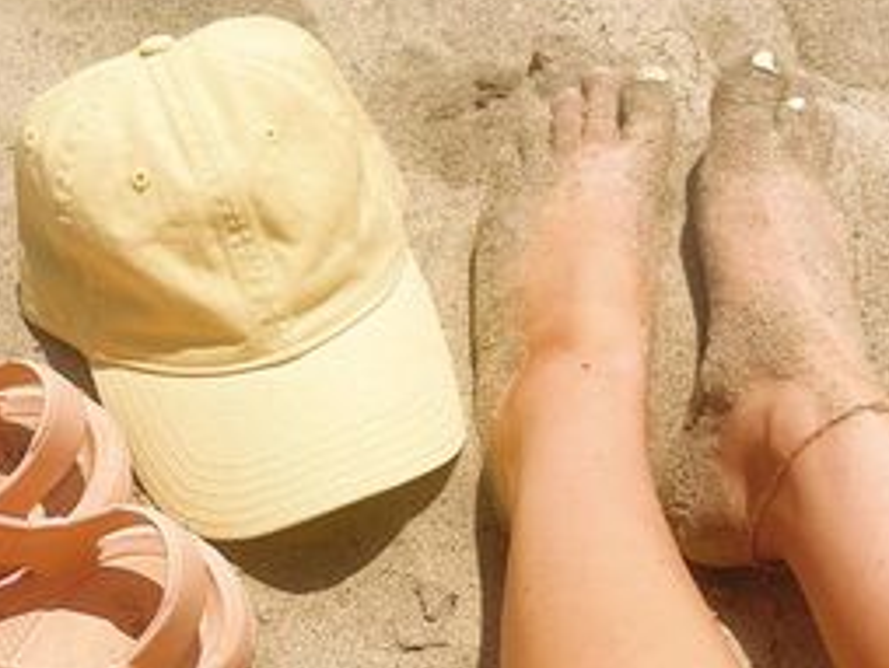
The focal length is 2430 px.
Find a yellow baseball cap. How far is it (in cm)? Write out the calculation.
Position in the image: (236, 274)
Endpoints: (127, 54), (348, 501)
Span in pixels = sqrt((348 - 127)^2 + (501 - 54)^2) = 499 px
True span ≈ 20.7 cm
Depth = focal length * true span / span in pixels = 2430 * 20.7 / 499 = 100.8 cm
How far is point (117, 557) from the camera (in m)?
0.997
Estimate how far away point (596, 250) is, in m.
1.076
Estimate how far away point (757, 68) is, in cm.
110.9
